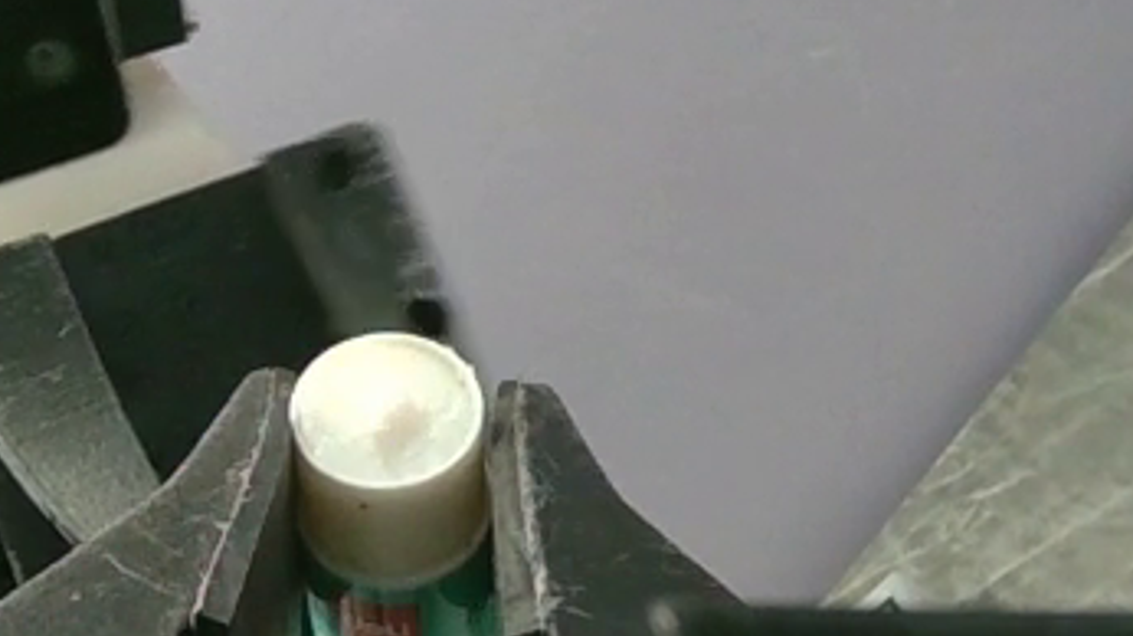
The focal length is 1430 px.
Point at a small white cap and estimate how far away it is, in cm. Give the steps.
Location: (384, 391)
Edge pixels: (385, 335), (392, 581)
Size in pixels = √((392 - 385)² + (581 - 335)²) = 246 px
Physical size ≈ 2.2 cm
Depth = focal length × physical size / size in pixels = 1430 × 2.2 / 246 = 12.8 cm
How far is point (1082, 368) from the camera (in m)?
0.665
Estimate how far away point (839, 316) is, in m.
0.718
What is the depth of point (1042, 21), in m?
0.687
